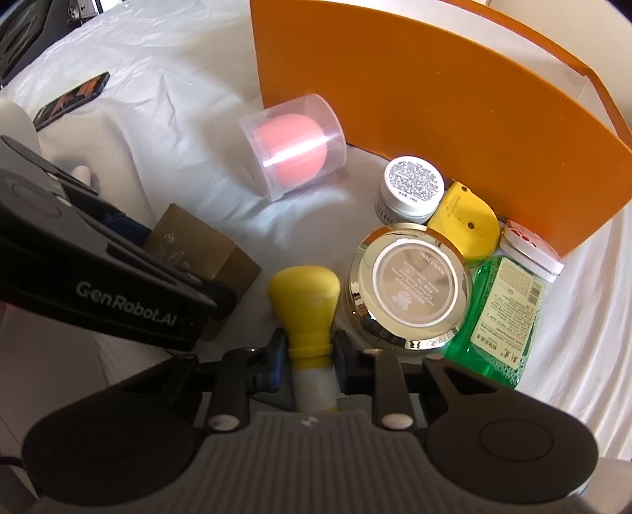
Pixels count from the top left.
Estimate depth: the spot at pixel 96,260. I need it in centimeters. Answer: The spot at pixel 96,260 sits about 5.3 cm away.
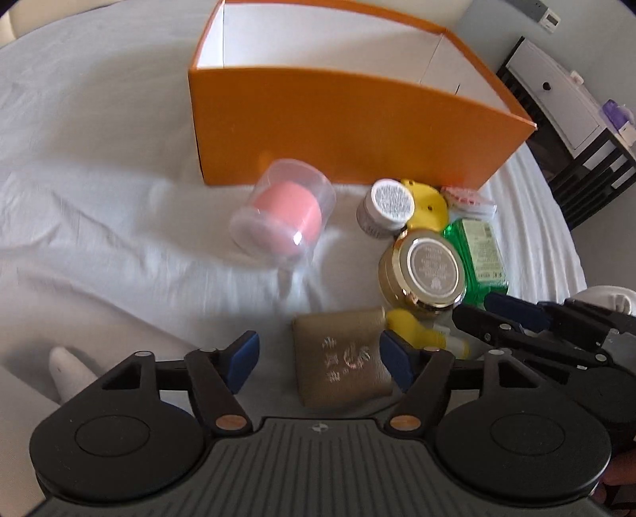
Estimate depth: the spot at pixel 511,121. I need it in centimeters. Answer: The spot at pixel 511,121 sits about 19.7 cm away.
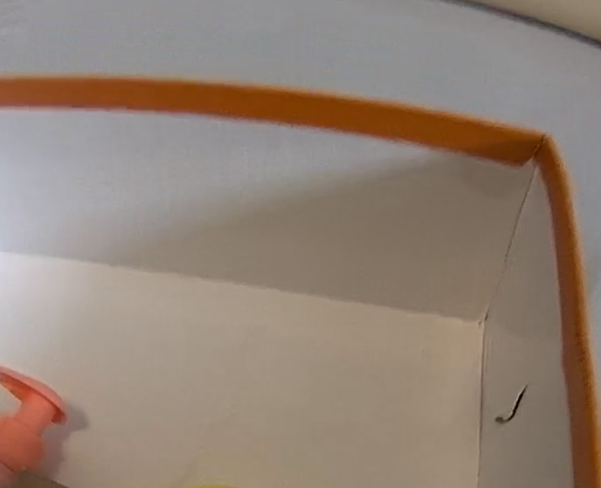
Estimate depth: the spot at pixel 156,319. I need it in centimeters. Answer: The spot at pixel 156,319 sits about 31.4 cm away.
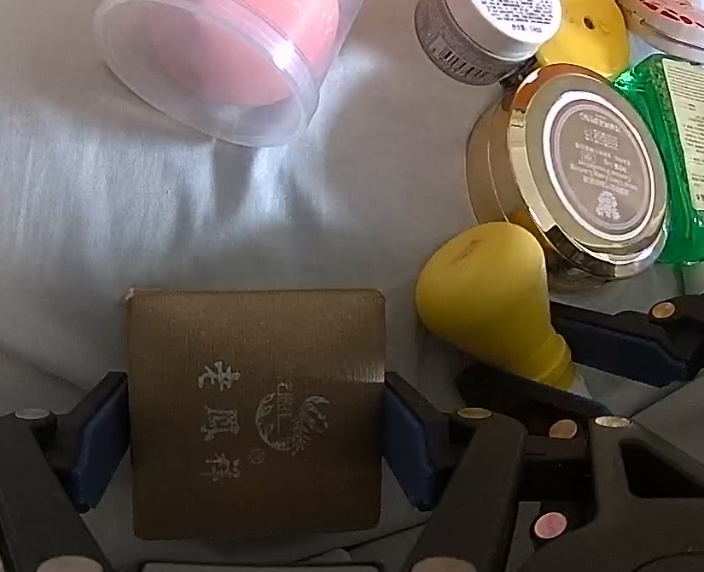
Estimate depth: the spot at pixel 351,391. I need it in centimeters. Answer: The spot at pixel 351,391 sits about 13.6 cm away.
